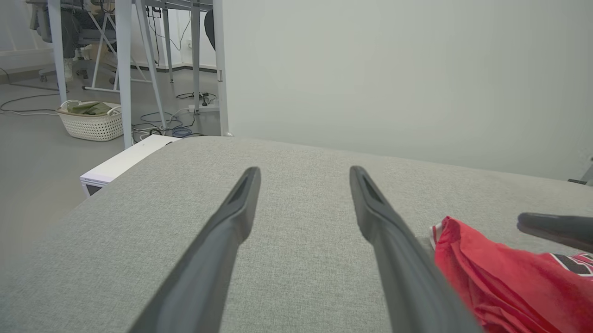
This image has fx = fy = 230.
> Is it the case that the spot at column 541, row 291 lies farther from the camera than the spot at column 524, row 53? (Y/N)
N
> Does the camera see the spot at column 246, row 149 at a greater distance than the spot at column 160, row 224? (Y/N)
Y
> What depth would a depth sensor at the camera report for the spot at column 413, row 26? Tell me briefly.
Estimated at 22.4in.
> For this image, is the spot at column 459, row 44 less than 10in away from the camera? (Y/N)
N
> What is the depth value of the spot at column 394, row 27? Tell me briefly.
22.8in.
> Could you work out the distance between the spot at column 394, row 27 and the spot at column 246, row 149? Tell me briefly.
roughly 19.5in
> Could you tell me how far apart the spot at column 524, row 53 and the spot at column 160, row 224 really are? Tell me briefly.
Best guess: 34.6in.
